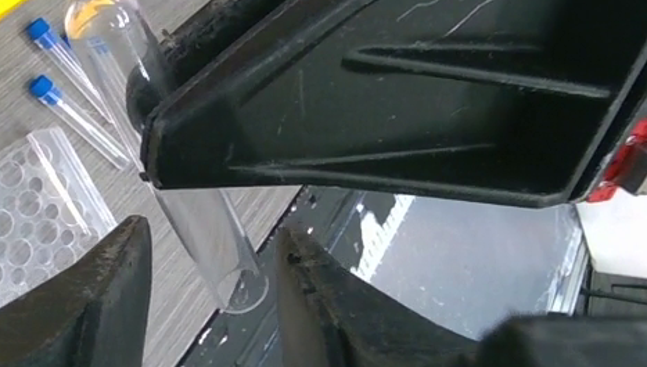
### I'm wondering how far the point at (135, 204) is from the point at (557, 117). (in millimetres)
About 327 millimetres.

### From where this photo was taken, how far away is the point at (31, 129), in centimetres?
It's about 33.9 centimetres away.

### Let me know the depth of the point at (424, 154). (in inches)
Somewhere near 4.7 inches.

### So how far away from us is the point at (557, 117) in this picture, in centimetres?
It's about 12.1 centimetres away.

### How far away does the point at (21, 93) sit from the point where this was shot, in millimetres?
It's roughly 333 millimetres from the lens.

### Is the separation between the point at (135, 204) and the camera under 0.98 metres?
Yes

